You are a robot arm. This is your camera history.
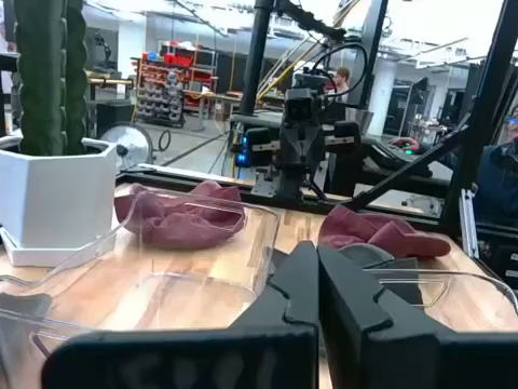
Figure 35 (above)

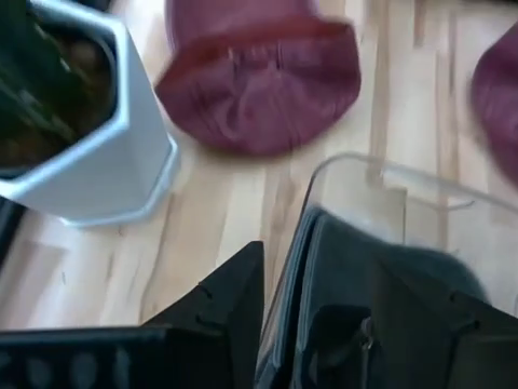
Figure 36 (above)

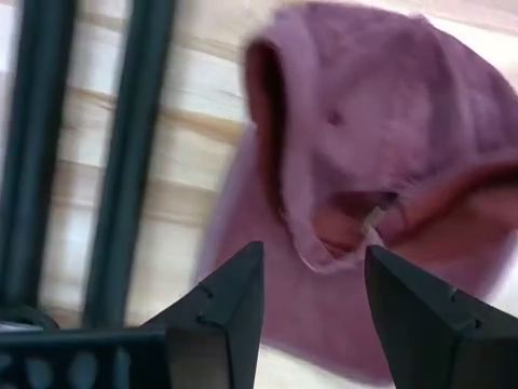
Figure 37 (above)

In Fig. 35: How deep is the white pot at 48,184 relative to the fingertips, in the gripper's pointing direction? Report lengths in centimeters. ~28.6 centimetres
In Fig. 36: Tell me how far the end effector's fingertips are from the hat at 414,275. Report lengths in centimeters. ~3.3 centimetres
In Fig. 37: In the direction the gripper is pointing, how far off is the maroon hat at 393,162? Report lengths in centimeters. ~13.3 centimetres
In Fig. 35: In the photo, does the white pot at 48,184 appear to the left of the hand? Yes
